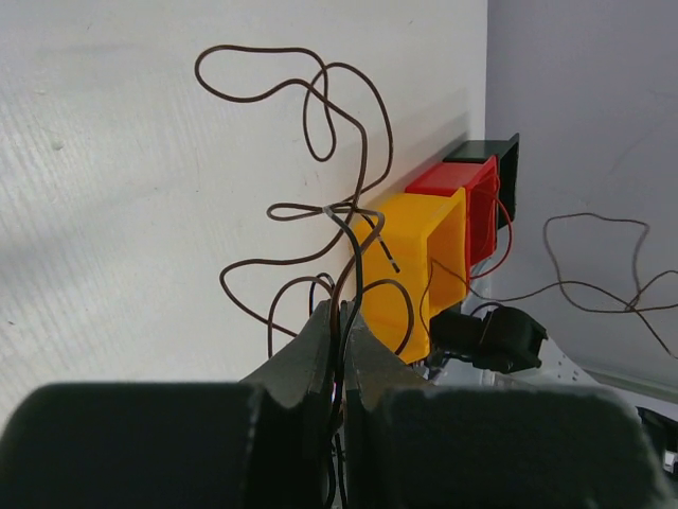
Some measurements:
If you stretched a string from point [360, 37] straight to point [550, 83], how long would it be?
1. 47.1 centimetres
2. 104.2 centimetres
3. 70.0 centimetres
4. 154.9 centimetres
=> 1
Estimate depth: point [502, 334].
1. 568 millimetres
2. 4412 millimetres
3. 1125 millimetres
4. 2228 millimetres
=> 1
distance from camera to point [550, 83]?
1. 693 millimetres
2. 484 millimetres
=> 1
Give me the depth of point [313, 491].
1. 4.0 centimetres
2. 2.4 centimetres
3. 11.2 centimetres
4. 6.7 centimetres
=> 4
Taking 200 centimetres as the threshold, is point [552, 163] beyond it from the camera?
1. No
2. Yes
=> 1
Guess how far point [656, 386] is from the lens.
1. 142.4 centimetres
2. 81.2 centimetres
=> 2
